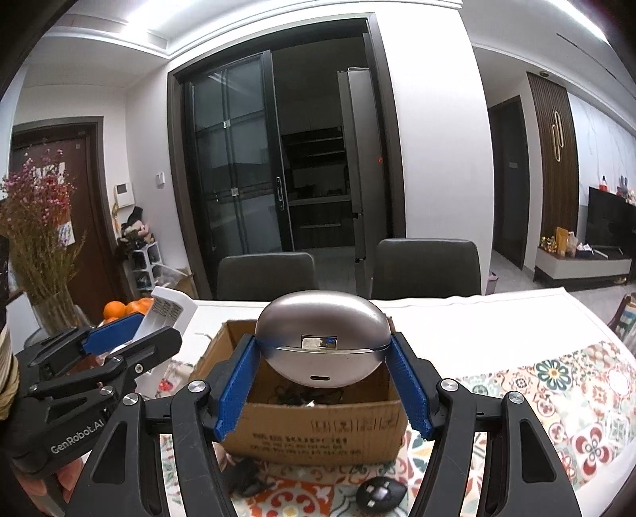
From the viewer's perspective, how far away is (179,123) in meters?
1.362

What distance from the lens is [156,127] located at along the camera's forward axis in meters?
1.327

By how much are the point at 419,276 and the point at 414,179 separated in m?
0.745

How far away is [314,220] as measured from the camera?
344.3cm

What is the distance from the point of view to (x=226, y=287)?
0.810 m

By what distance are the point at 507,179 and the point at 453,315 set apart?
317.5 cm

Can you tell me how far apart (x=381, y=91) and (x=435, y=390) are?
58.70 inches

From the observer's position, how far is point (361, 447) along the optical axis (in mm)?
215

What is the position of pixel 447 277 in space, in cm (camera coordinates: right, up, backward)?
(42.2, -1.2, -74.5)

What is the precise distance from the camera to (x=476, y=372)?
35.5 cm

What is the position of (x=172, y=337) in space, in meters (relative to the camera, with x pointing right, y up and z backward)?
(-0.091, -0.039, -0.126)

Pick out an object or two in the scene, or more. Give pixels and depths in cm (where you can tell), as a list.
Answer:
- patterned cloth (557, 382)
- open box (318, 430): 20.1 cm

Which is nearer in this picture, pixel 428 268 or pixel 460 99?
pixel 428 268

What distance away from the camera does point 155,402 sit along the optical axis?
66mm

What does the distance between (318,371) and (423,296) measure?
0.749m

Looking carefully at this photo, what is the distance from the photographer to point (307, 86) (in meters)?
2.545

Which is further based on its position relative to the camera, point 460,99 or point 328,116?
point 328,116

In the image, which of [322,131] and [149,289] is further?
[322,131]
